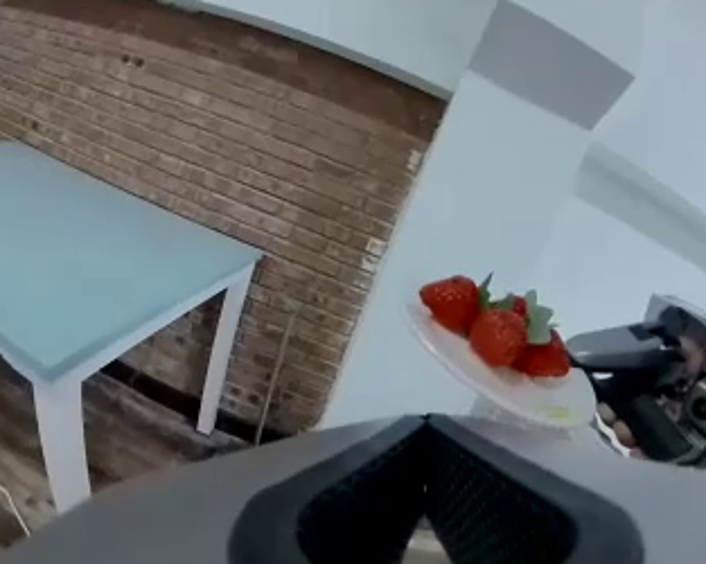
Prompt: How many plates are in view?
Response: There is one plate in view.

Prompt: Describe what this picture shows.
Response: A gripper's camera sees red strawberries with green leaves on a pale plate, with another gripper device beside it and a light blue table in front of a brick wall.

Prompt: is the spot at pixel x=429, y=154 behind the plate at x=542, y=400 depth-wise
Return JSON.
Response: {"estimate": true}

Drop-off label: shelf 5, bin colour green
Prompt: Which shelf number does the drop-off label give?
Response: Shelf 5

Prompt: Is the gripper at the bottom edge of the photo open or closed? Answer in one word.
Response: Closed

